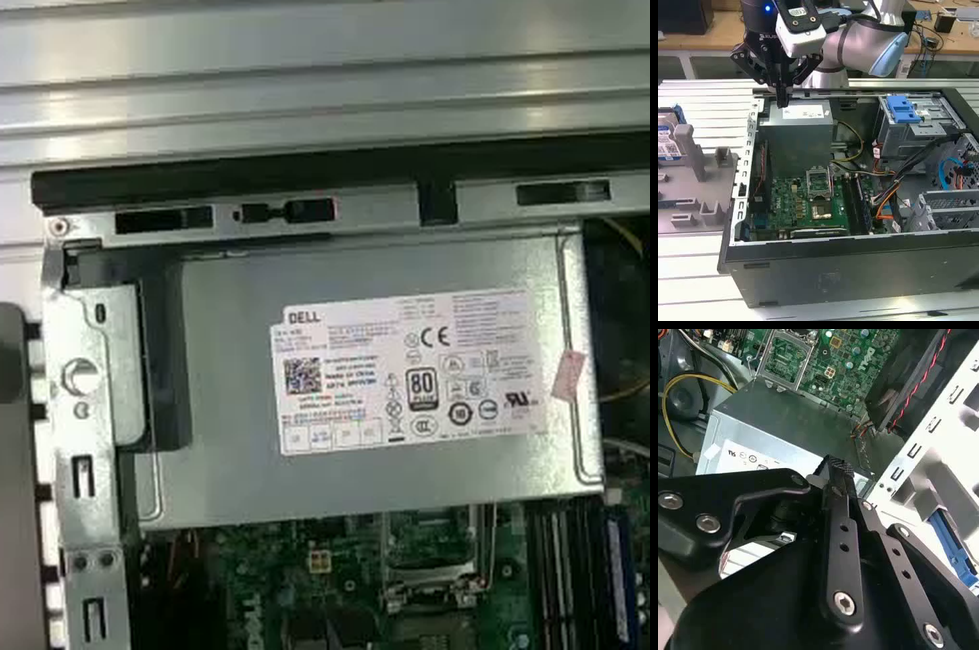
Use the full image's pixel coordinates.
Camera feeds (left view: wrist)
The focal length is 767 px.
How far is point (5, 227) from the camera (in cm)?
37.9
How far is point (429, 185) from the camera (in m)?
0.212
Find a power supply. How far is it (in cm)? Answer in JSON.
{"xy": [360, 383], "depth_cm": 22.0}
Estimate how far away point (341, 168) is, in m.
0.210
